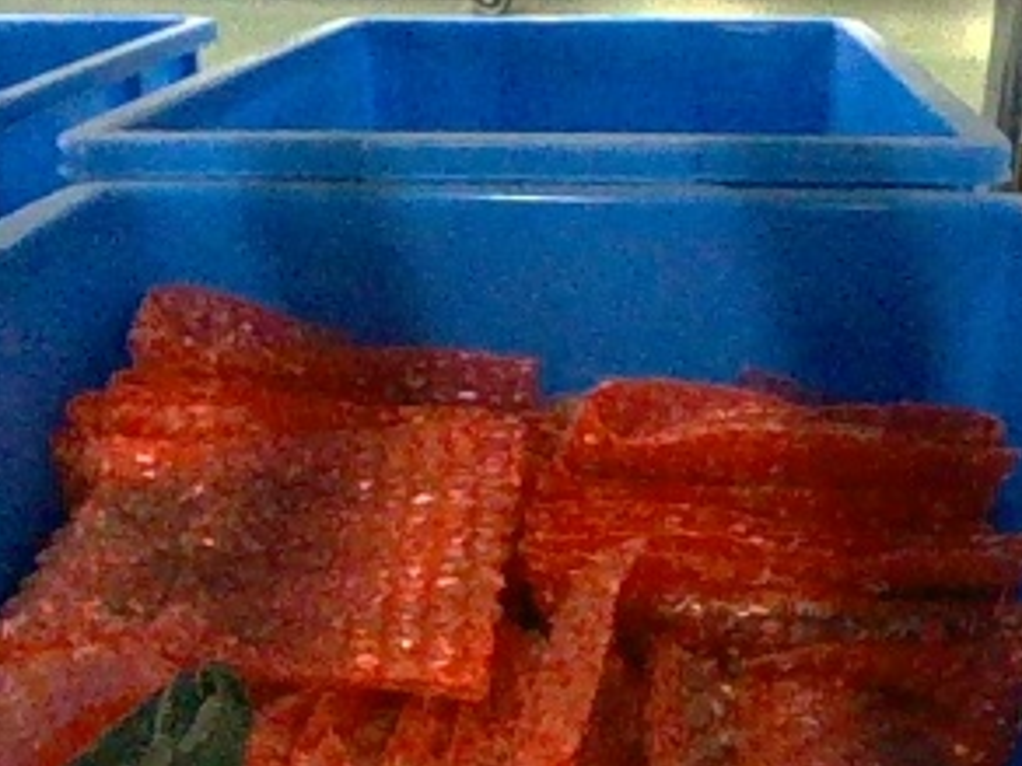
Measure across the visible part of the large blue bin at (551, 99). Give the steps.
Actual size ≈ 34.7 cm
Edge pixels: (156, 95), (961, 104)
Apparent size = √((961 - 156)² + (104 - 95)²) = 805 px
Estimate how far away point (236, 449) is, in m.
0.429
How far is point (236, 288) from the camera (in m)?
0.503
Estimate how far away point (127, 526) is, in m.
0.406
